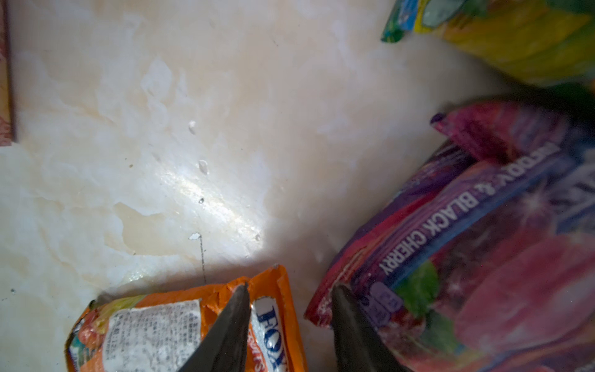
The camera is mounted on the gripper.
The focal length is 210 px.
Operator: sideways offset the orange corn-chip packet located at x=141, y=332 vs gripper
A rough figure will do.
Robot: Around 75 mm left.
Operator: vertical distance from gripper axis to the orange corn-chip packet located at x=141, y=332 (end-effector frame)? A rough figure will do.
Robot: Roughly 28 mm down.
